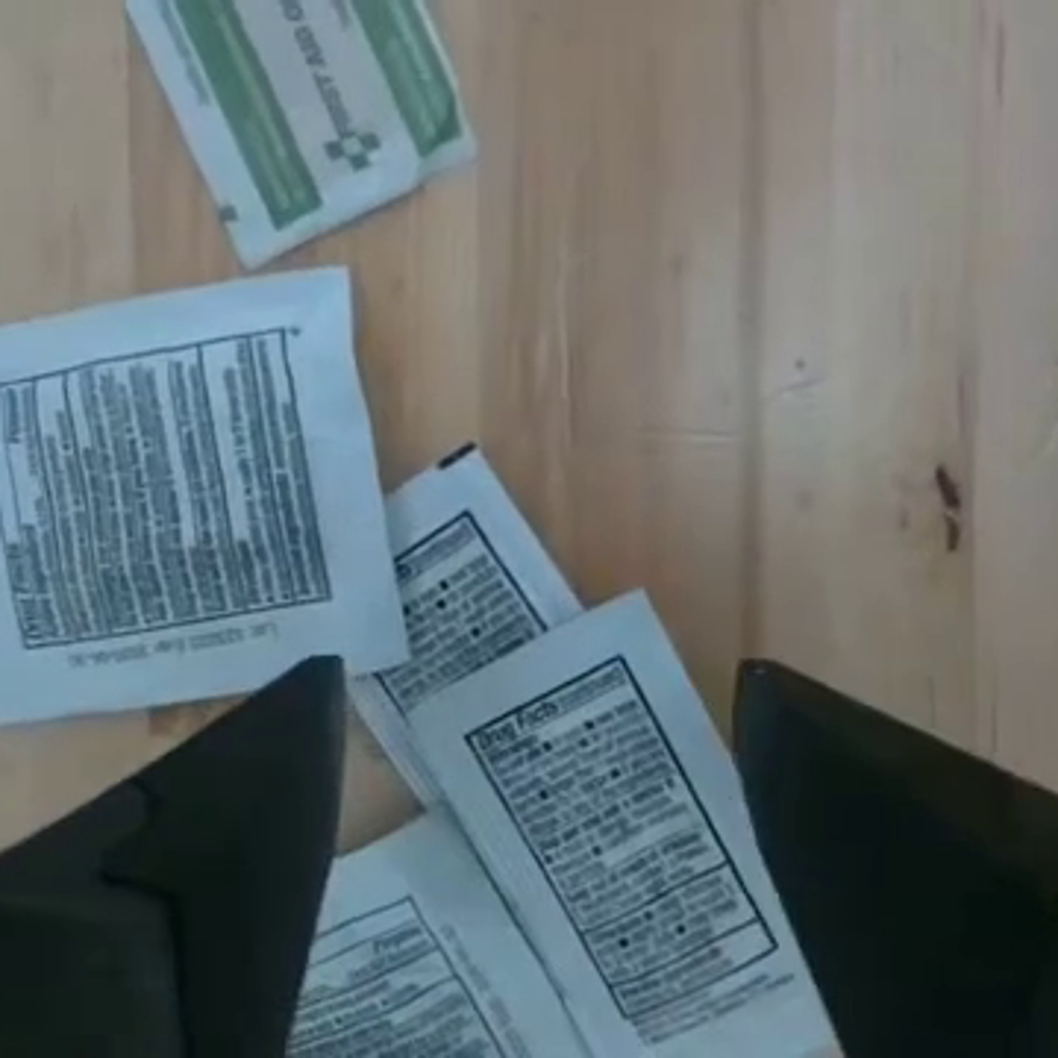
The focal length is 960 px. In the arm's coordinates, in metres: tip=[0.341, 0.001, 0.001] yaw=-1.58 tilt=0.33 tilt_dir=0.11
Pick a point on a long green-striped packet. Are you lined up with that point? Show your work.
Long green-striped packet: pixel (310, 83)
Going straight down, the gripper lands at: (541, 686)
Gap right in the picture ≈ -0.028 m
Gap up in the picture ≈ 0.072 m
Picture right, in the arm's axes = (cos(yaw), sin(yaw)) = (cos(-1.58), sin(-1.58)) = (-0.009, -1.000)
Picture up, in the arm's axes = (-sin(yaw), cos(yaw)) = (1.000, -0.009)
Move = gap right × picture right + gap up × picture up = -0.028 × (-0.009, -1.000) + 0.072 × (1.000, -0.009) = (0.072, 0.027) m
Target = tip + move = (0.341, 0.001) + (0.072, 0.027) = (0.413, 0.028) m
Length of the move = √(0.072² + 0.027²) = 0.077 m
Lined up (within 0.02 m)? 0.077 ≥ 0.02, so no
